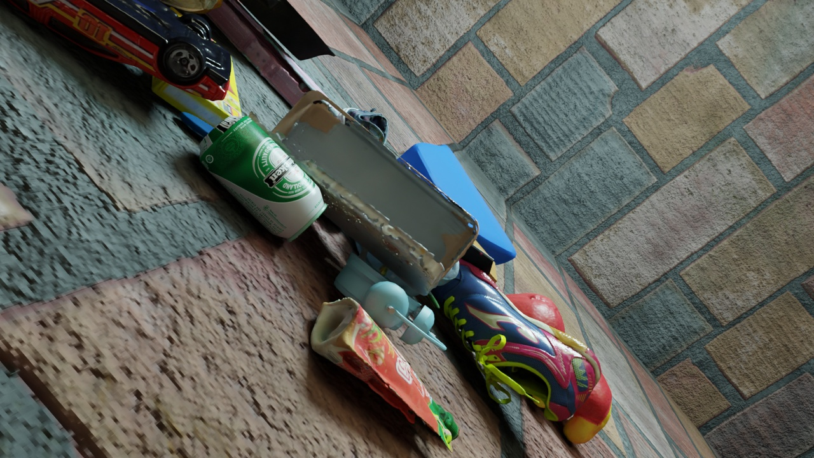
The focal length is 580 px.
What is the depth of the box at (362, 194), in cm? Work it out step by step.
Opposite edges: (286, 114), (453, 265)
Actual span: about 20.6 cm
Span in pixels = sqrt((453 - 286)^2 + (265 - 114)^2) = 225 px
Distance from the camera = focal length * actual span / span in pixels = 580 * 20.6 / 225 = 53.1 cm
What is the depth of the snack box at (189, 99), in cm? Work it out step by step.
Opposite edges: (151, 90), (234, 67)
Actual span: about 7.9 cm
Span in pixels = sqrt((234 - 151)^2 + (90 - 67)^2) = 86 px
Distance from the camera = focal length * actual span / span in pixels = 580 * 7.9 / 86 = 53.3 cm
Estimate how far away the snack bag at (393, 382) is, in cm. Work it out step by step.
Opposite edges: (315, 321), (458, 428)
Actual span: about 13.4 cm
Span in pixels = sqrt((458 - 315)^2 + (428 - 321)^2) = 179 px
Distance from the camera = focal length * actual span / span in pixels = 580 * 13.4 / 179 = 43.4 cm
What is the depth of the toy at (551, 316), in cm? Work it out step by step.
Opposite edges: (527, 293), (589, 441)
Actual span: about 21.5 cm
Span in pixels = sqrt((589 - 527)^2 + (441 - 293)^2) = 160 px
Distance from the camera = focal length * actual span / span in pixels = 580 * 21.5 / 160 = 77.9 cm
